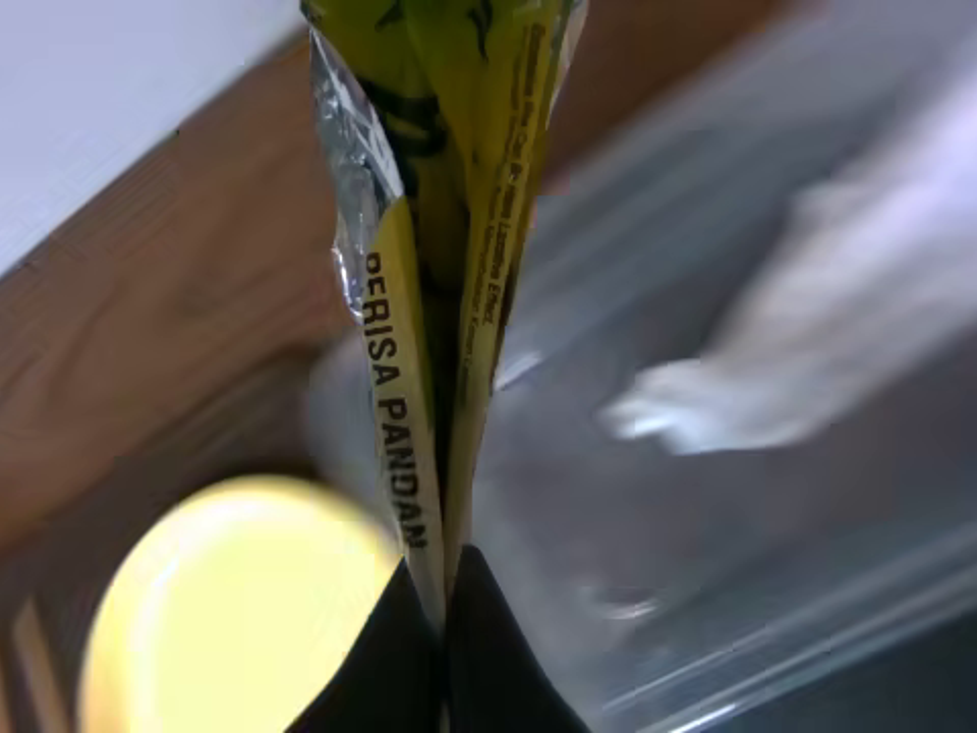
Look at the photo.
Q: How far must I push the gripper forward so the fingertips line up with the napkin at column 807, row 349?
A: 13.3 cm.
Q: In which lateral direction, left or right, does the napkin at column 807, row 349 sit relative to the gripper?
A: Right.
